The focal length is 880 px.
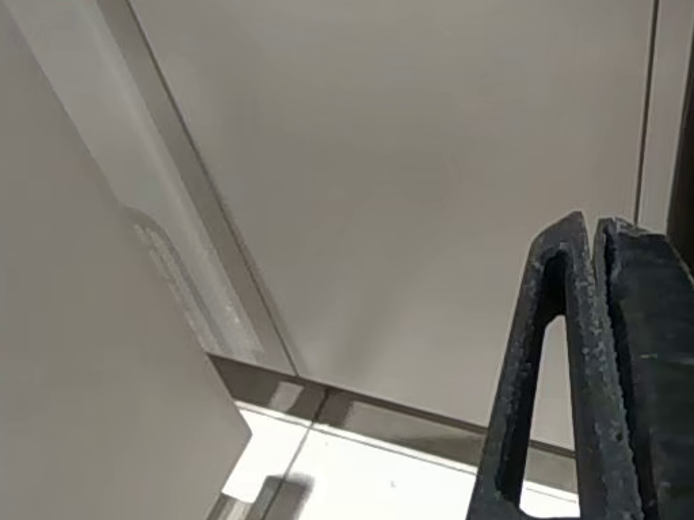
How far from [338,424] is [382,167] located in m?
0.442

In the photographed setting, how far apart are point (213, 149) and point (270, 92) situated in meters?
0.091

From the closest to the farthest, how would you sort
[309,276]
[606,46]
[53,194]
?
1. [606,46]
2. [53,194]
3. [309,276]

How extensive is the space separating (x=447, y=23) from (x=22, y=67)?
242mm

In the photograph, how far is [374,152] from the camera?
562 millimetres

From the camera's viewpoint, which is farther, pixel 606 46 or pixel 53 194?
pixel 53 194

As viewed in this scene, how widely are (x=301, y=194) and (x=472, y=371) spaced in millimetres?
210

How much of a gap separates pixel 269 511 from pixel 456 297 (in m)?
0.379

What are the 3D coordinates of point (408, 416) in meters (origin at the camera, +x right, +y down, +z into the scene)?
(0.065, 0.164, 0.918)

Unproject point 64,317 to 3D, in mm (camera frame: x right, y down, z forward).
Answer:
(-175, 37, 604)

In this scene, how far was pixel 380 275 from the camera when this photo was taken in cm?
66.9

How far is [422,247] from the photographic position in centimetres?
61.7

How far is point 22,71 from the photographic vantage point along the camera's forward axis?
1.752 ft

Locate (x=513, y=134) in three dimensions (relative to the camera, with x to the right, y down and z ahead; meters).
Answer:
(0.095, -0.072, 0.494)

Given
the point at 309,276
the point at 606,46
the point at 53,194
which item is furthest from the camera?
the point at 309,276

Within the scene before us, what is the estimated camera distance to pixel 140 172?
702 mm

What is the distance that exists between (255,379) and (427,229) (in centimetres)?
43.6

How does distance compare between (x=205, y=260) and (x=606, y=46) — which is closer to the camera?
(x=606, y=46)

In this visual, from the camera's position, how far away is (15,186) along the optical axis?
54.3 cm

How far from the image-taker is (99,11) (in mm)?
575

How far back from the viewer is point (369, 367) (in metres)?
0.791

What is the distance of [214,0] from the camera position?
1.707 ft
